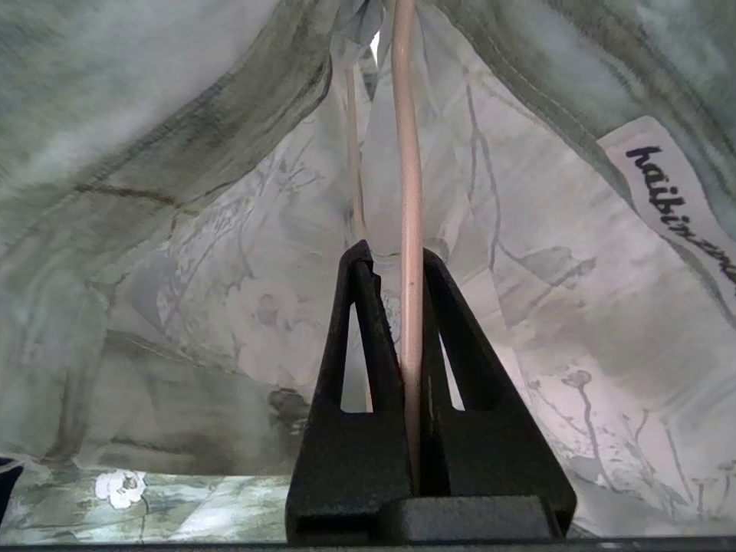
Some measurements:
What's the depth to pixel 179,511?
about 31.4 centimeters

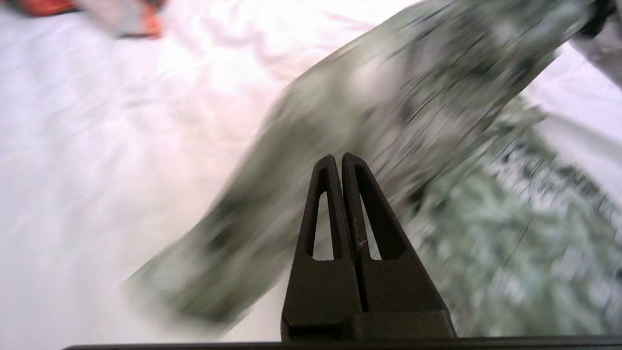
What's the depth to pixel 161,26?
about 64.6 centimeters

